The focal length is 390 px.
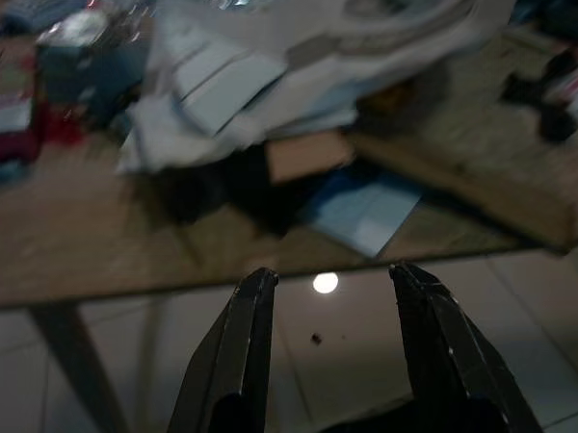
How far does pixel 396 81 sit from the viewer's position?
224 mm

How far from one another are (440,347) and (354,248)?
142 millimetres

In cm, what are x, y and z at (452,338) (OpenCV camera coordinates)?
(3.1, 2.3, 7.3)

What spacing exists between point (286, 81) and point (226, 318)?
21.0 centimetres

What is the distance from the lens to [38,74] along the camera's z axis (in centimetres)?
34.0

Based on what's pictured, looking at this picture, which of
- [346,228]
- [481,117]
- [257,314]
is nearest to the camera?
[257,314]

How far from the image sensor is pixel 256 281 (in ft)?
0.321

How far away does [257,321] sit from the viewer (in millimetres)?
85

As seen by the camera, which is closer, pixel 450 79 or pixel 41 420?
pixel 450 79

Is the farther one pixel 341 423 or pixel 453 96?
pixel 341 423

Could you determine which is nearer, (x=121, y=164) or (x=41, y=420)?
(x=121, y=164)

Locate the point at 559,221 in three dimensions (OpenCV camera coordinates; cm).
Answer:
(14.5, 0.3, 20.6)

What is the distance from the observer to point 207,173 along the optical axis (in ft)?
0.851

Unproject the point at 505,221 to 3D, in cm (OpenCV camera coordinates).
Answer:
(11.5, 0.3, 20.5)

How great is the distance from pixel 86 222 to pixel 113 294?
0.064m

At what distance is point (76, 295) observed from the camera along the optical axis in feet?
0.705

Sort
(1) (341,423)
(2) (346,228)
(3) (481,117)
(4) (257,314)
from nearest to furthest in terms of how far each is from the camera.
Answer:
1. (4) (257,314)
2. (2) (346,228)
3. (3) (481,117)
4. (1) (341,423)

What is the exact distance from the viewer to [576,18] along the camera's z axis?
330 mm

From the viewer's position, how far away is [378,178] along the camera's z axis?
24.6 centimetres

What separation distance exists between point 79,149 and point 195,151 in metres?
0.141

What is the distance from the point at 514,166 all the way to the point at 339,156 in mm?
127

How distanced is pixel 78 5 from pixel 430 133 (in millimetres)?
445

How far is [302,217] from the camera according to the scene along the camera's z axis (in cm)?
23.2
